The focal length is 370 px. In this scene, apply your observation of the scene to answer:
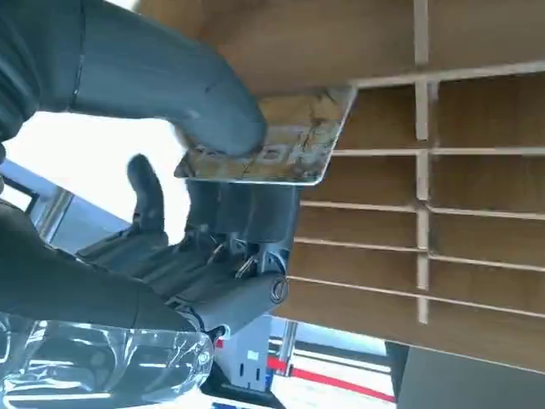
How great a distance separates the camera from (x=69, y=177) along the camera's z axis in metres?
0.484

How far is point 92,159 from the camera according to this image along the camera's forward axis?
421 millimetres

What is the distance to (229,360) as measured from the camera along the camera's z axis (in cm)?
140.7

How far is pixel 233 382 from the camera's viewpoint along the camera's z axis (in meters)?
1.373
